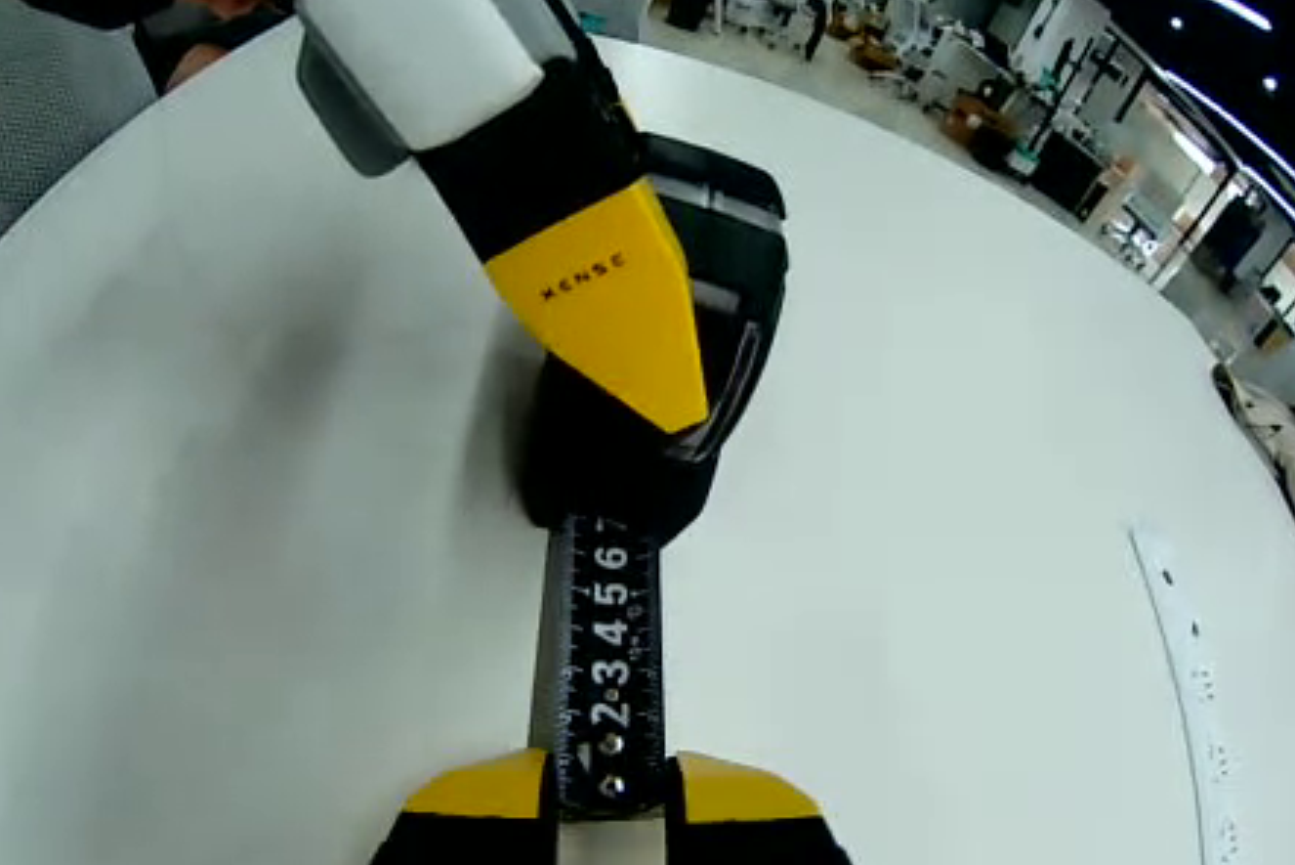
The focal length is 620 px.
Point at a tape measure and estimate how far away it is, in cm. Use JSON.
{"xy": [610, 690], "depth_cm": 11.9}
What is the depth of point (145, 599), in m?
0.12
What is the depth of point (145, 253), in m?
0.18
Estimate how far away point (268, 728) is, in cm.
11.2
